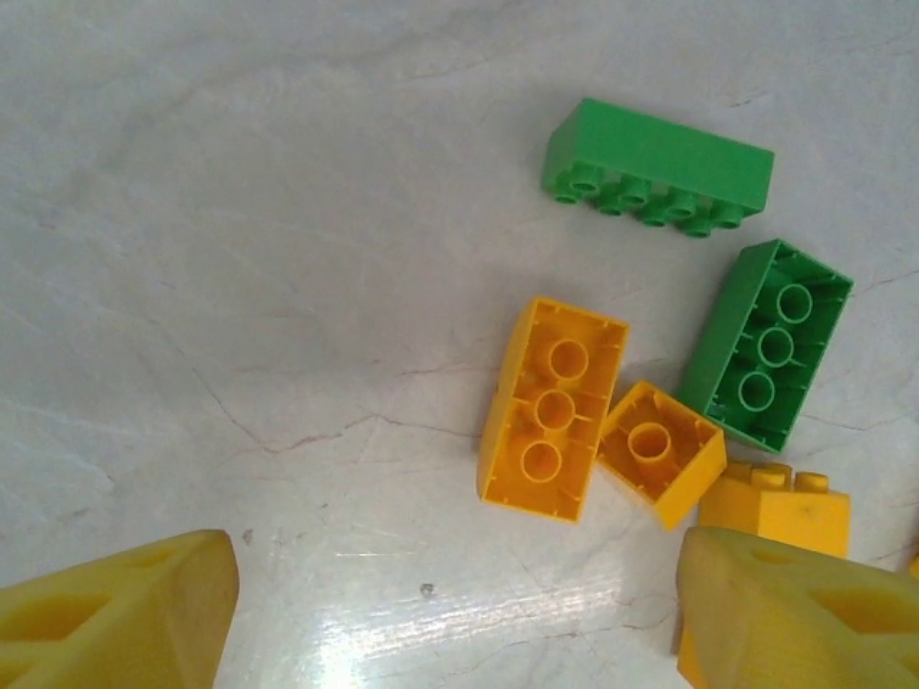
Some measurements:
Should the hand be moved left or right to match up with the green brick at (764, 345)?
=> right
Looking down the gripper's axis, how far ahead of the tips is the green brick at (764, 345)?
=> roughly 10.3 cm
